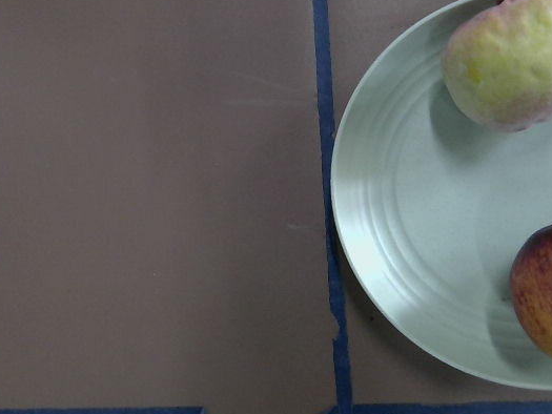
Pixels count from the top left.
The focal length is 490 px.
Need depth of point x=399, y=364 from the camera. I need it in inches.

11.9

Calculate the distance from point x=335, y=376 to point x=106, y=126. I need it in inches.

9.2

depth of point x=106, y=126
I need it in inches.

13.8

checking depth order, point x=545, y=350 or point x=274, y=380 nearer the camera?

point x=545, y=350

